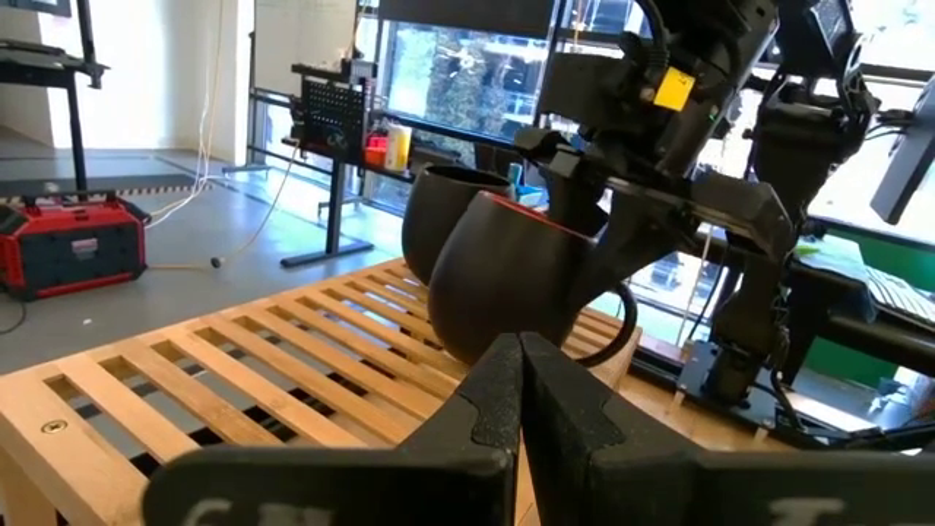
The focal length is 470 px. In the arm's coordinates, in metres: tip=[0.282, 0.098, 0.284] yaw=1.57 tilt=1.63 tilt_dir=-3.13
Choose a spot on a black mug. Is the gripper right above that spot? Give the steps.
Black mug: pixel (512, 260)
Going straight down, the gripper lands: below the image
Gap right in the image: about 0.019 m
Gap up in the image: about 0.175 m
Image right, in the arm's axes = (cos(yaw), sin(yaw)) = (cos(1.57), sin(1.57)) = (0.001, 1.000)
Image up, in the arm's axes = (-sin(yaw), cos(yaw)) = (-1.000, 0.001)
Move = gap right * image right + gap up * image up = 0.019 * (0.001, 1.000) + 0.175 * (-1.000, 0.001) = (-0.175, 0.019) m
Goal = tip + move = (0.282, 0.098) + (-0.175, 0.019) = (0.107, 0.117) m
Length of the move = sqrt((-0.175)^2 + 0.019^2) = 0.176 m
Lined up (within 0.02 m)? 0.176 >= 0.02, so no
